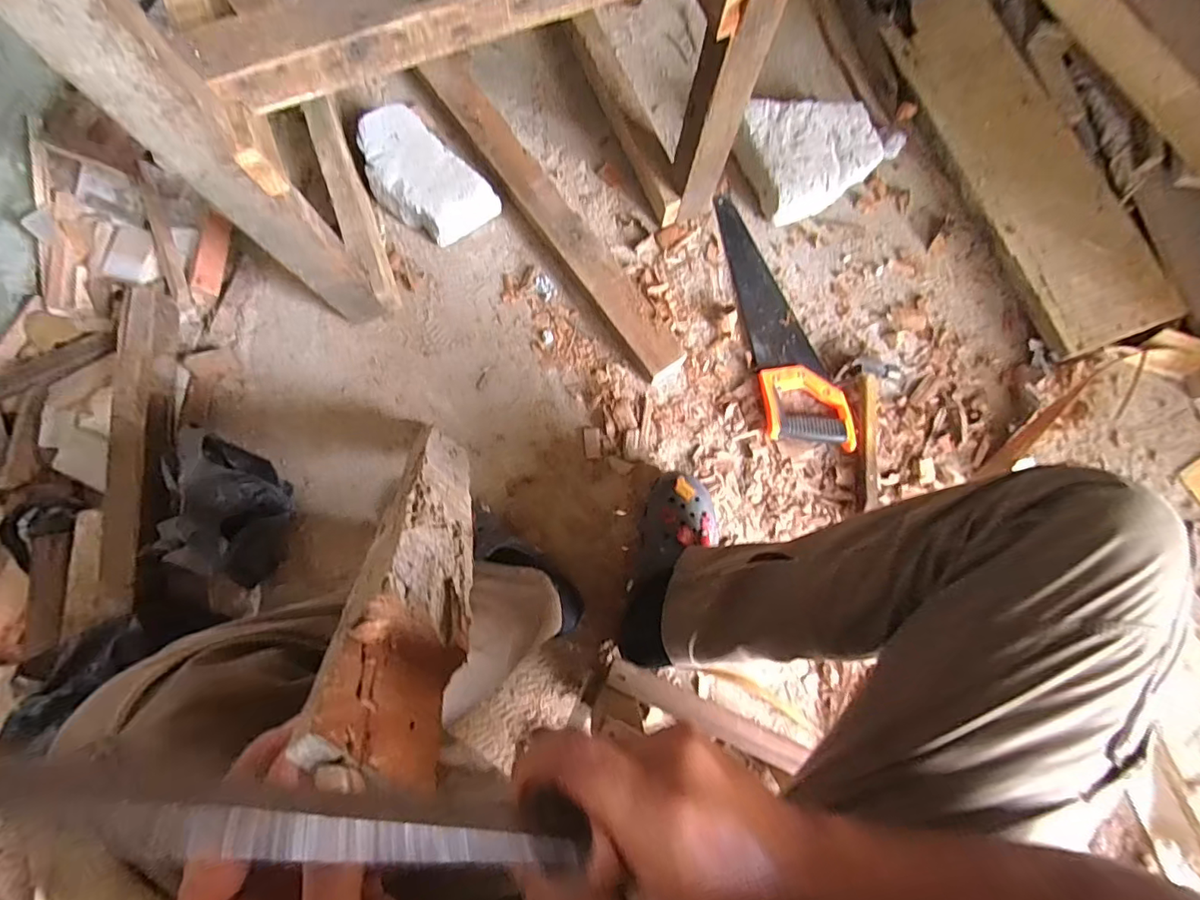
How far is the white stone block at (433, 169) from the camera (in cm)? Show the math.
Endpoints: (357, 120), (475, 232)
Actual size ~ 24.4 cm
Size in the image = sqrt((475 - 357)**2 + (232 - 120)**2) = 163 px
Focal length ~ 530 px
Depth = focal length * actual size / size in the image = 530 * 24.4 / 163 = 79.3 cm
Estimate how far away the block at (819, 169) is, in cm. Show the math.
Endpoints: (735, 156), (887, 156)
Actual size ~ 23.9 cm
Size in the image = 887 - 735 = 152 px
Depth = focal length * actual size / size in the image = 530 * 23.9 / 152 = 83.3 cm
